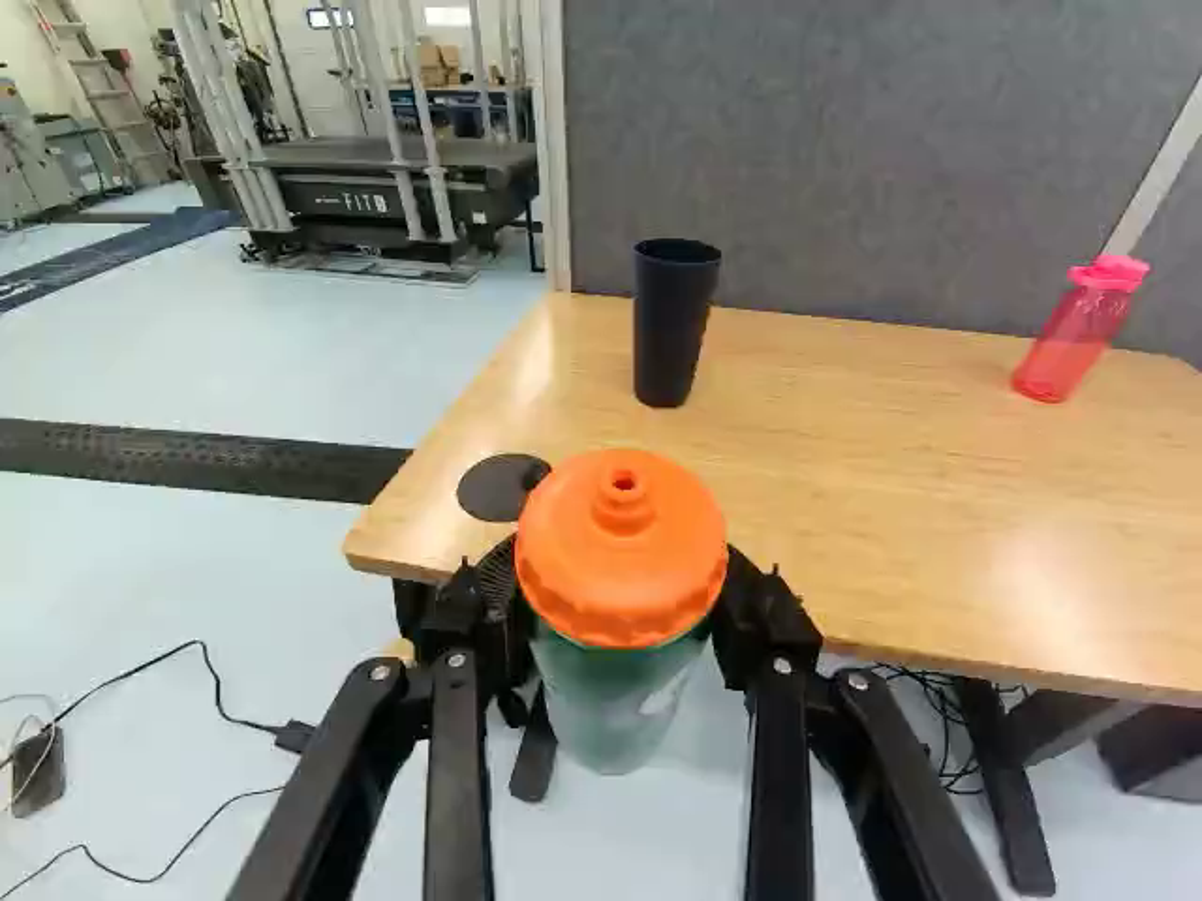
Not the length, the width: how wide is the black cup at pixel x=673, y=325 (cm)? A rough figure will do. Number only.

8

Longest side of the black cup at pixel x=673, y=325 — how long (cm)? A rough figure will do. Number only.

18

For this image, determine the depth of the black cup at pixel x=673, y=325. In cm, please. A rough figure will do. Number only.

47

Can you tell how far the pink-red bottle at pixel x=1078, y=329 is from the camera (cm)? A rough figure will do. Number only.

52

